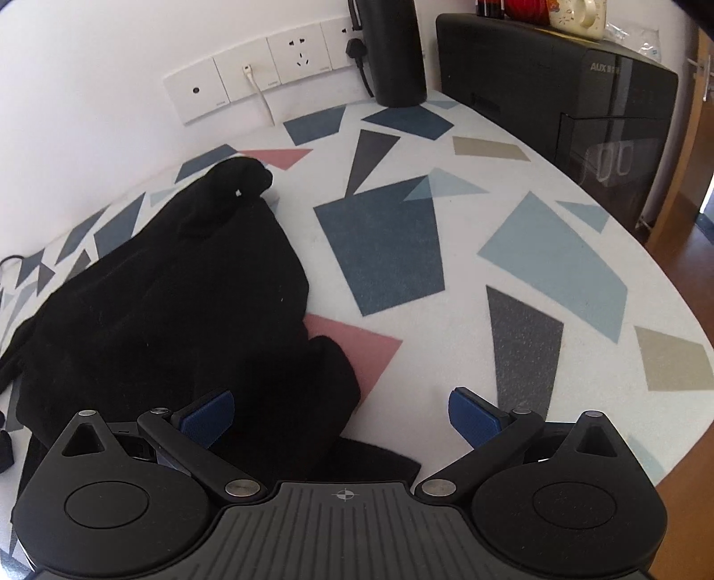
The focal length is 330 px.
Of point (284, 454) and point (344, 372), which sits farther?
point (344, 372)

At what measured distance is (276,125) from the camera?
1.574ft

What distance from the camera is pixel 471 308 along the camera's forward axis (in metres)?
0.210

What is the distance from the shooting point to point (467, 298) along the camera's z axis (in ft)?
0.708

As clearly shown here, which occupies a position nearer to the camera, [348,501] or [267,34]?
[348,501]

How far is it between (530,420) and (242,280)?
216mm

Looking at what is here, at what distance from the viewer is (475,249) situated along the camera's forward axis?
0.787 ft

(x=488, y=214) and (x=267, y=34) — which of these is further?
(x=267, y=34)

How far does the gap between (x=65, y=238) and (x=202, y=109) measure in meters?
0.358

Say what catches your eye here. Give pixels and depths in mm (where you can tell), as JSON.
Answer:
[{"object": "socket strip", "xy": [267, 75], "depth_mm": 421}, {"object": "black appliance", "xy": [580, 89], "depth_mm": 219}, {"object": "garment", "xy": [178, 304]}, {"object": "black bottle", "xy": [393, 48], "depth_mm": 359}, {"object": "table", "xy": [446, 312], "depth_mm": 213}]

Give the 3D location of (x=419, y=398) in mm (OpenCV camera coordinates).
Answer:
(45, 50, 183)

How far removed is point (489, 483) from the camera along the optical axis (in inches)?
2.16

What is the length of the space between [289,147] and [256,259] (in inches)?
9.59

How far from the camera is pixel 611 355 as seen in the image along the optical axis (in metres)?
0.164

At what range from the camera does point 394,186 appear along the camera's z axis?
12.10 inches

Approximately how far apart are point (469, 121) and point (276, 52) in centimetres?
30.9

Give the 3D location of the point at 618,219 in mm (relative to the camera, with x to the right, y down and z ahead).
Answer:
(507, -166, 434)

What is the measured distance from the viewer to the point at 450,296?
0.220 m
